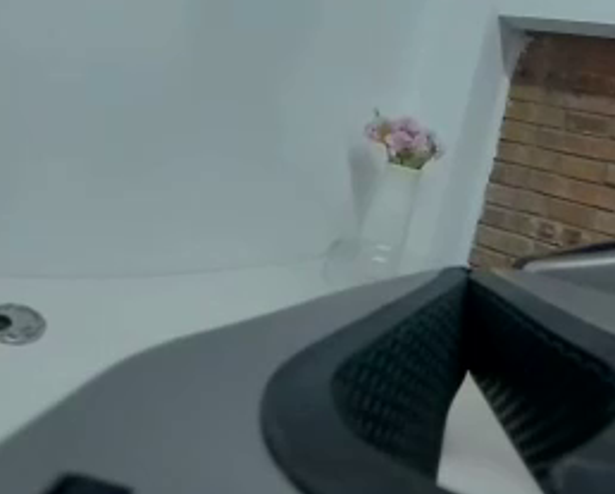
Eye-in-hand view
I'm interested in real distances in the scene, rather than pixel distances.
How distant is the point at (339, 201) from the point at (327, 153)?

114 mm.

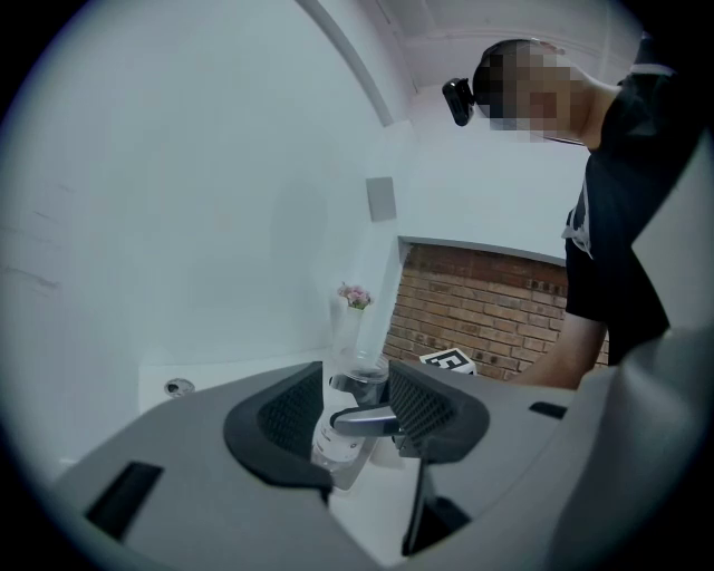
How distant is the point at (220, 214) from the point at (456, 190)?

1007 mm.

